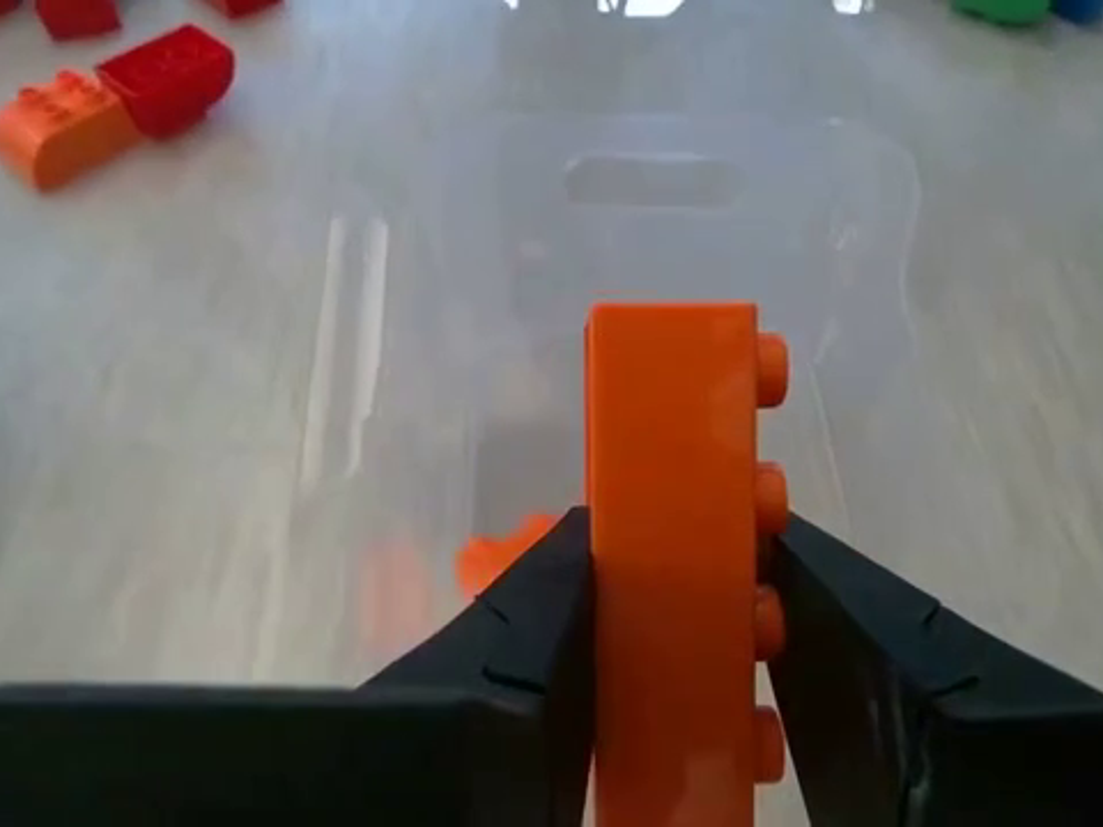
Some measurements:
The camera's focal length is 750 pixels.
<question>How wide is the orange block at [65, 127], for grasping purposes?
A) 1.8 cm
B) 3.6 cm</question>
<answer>B)</answer>
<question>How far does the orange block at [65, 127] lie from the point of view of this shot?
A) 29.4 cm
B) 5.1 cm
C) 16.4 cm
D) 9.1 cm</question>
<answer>A)</answer>
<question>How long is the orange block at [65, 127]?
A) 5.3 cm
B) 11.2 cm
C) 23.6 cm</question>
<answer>A)</answer>
